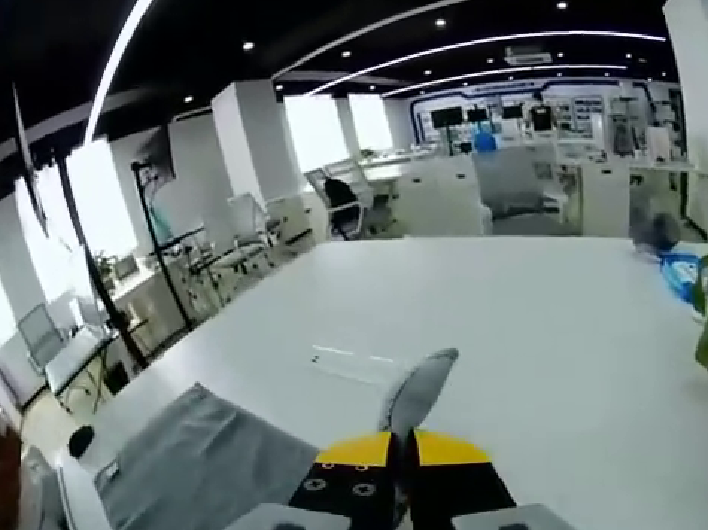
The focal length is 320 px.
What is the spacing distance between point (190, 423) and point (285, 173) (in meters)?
4.490

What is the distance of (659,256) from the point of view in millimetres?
467

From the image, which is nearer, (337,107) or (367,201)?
(367,201)

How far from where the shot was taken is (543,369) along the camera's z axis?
0.363 meters

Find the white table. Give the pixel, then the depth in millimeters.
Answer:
(573, 346), 378 millimeters

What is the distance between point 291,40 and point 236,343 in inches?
164.27

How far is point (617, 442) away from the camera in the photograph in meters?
0.212

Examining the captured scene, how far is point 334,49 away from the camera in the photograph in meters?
4.072

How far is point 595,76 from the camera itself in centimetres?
414.6

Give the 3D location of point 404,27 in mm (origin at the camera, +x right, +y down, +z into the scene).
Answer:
(593, -3501, 3604)

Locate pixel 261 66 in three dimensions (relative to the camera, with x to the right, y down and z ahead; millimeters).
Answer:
(-1444, -2941, 3854)

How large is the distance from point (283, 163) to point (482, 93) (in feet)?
14.315

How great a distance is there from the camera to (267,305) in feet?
2.718

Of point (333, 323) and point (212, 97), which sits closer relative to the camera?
point (333, 323)

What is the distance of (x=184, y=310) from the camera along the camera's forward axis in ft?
6.327

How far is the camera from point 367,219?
2530 mm

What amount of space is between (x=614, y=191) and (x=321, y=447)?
8.053ft

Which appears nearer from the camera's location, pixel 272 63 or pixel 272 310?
pixel 272 310
